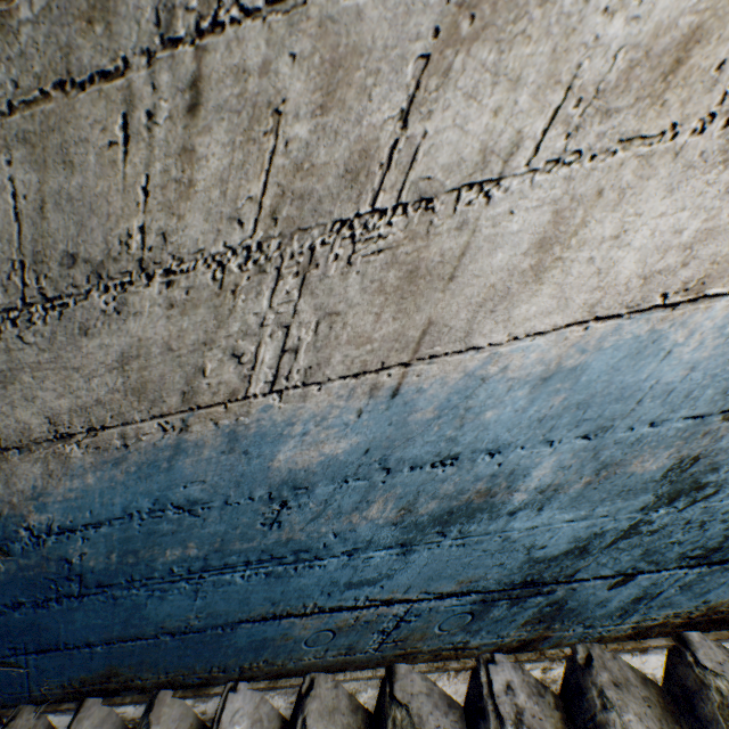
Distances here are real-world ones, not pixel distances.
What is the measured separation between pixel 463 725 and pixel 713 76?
1699mm

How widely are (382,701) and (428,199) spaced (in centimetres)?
153

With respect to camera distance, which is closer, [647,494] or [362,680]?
[647,494]

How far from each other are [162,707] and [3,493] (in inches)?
41.1

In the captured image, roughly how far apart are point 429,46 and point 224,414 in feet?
2.35

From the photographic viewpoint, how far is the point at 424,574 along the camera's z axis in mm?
1028

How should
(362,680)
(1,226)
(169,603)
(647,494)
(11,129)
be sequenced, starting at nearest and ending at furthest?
(11,129) → (1,226) → (647,494) → (169,603) → (362,680)

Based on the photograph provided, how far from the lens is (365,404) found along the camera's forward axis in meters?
0.76

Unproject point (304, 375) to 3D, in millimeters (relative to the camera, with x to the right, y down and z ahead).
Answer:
(-120, 22, 731)

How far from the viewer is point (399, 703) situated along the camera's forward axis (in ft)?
3.84

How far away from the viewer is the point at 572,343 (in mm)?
689

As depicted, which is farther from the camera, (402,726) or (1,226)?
(402,726)

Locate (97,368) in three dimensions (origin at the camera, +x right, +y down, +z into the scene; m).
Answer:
(-0.54, 0.01, 0.73)

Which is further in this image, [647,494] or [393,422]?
[647,494]

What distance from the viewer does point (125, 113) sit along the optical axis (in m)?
0.52

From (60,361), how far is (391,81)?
78 cm

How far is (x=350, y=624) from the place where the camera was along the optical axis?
1.16m

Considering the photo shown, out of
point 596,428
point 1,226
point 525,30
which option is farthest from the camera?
point 596,428

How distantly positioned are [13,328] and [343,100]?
2.39 ft

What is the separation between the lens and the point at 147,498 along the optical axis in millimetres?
902

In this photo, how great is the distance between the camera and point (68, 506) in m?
0.92

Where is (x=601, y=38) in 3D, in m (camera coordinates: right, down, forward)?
(0.31, -0.43, 0.48)

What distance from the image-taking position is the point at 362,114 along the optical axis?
0.52m
